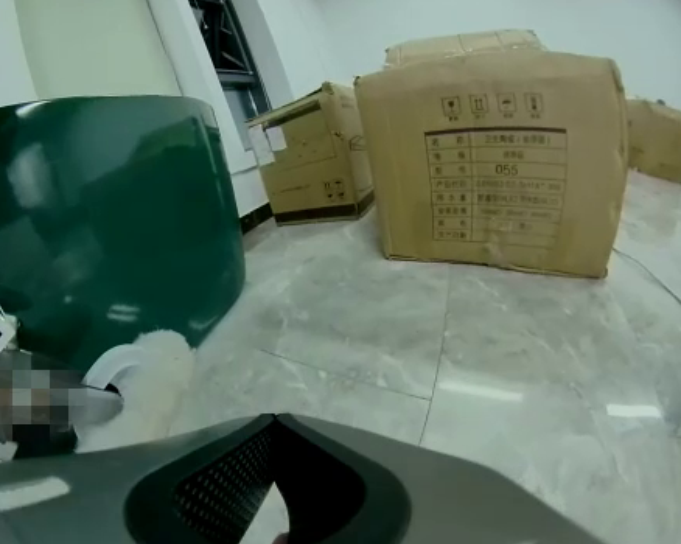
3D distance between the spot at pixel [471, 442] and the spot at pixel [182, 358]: 347 millimeters.
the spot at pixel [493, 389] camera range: 289 millimeters.
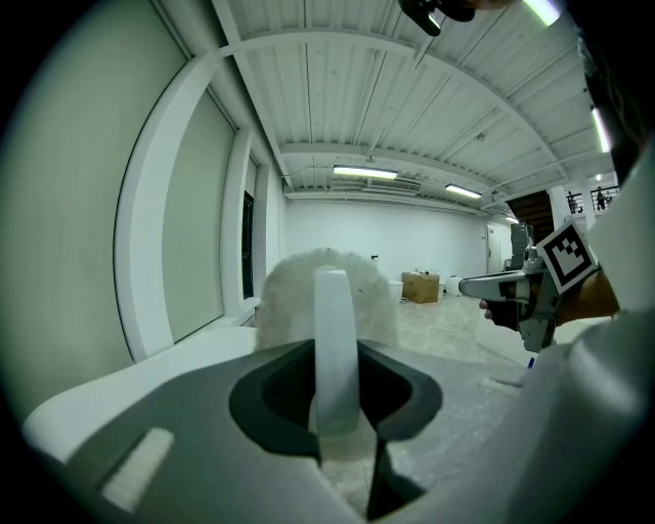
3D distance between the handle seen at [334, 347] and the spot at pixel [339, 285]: 37 millimeters.
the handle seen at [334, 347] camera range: 77 millimeters.
